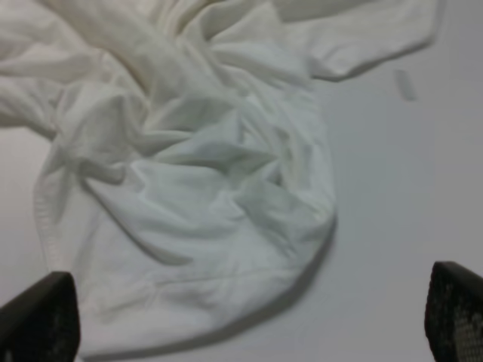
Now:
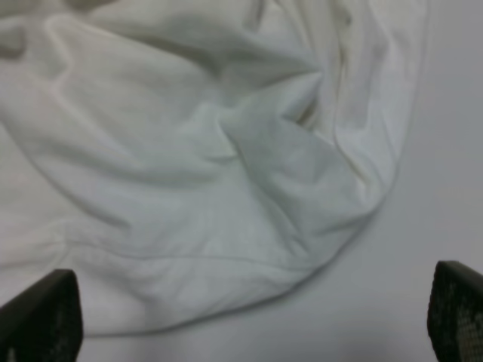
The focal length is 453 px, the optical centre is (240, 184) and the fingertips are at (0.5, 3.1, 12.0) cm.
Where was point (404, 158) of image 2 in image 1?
[336, 198]
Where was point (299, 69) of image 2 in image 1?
[268, 158]
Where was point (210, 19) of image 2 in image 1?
[219, 144]
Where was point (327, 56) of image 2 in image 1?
[280, 152]
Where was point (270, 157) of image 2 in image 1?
[264, 202]
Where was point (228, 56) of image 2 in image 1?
[231, 161]
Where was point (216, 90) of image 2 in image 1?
[227, 181]
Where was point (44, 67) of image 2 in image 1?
[134, 186]
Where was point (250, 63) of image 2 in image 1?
[242, 162]
